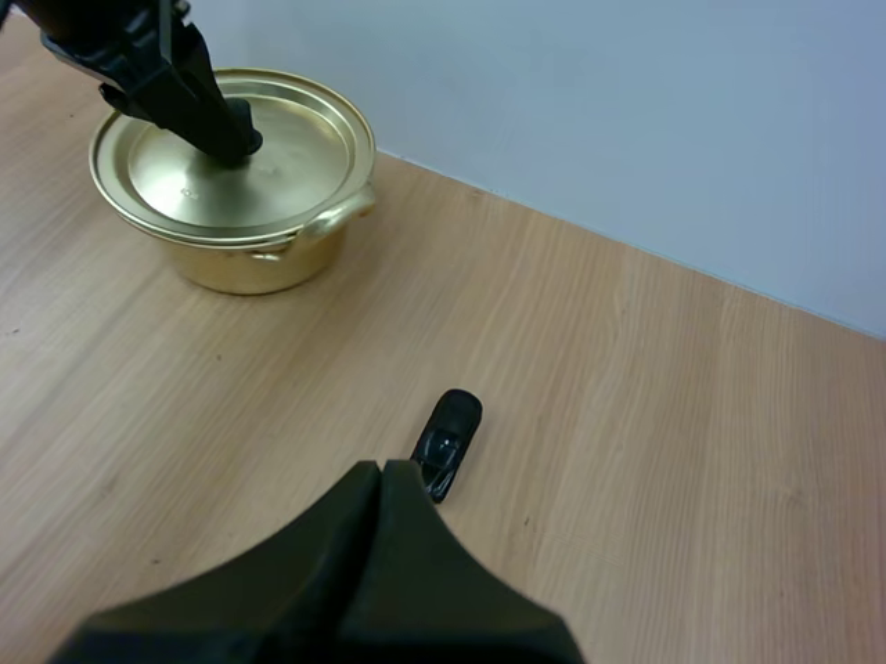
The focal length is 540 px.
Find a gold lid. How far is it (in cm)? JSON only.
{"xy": [314, 159], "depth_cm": 33.5}
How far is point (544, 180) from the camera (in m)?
0.42
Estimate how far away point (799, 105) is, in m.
0.32
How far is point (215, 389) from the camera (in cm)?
31.9
